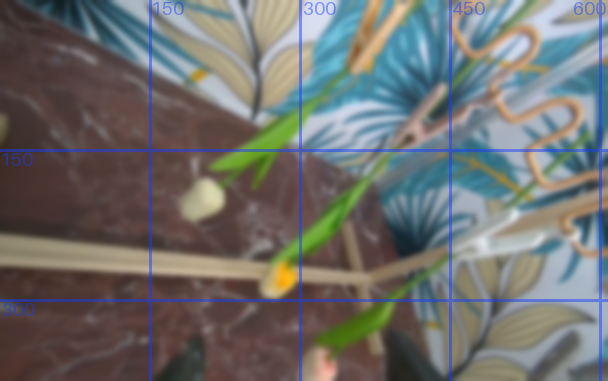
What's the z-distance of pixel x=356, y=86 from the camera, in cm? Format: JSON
{"result_cm": 62.1}
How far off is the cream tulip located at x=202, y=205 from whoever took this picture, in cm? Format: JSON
{"result_cm": 25.3}
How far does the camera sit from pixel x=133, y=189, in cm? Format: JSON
{"result_cm": 34.8}
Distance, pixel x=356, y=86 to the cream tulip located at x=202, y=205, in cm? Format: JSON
{"result_cm": 49.2}
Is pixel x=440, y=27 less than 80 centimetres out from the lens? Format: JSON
{"result": true}
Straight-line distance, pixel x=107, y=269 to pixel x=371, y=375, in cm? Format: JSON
{"result_cm": 48.9}
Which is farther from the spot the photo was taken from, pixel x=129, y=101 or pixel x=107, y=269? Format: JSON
{"result": "pixel x=129, y=101"}
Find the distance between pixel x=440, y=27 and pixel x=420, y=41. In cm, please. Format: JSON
{"result_cm": 4.1}
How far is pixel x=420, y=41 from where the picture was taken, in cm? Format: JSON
{"result_cm": 56.0}
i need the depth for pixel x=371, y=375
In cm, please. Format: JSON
{"result_cm": 51.1}
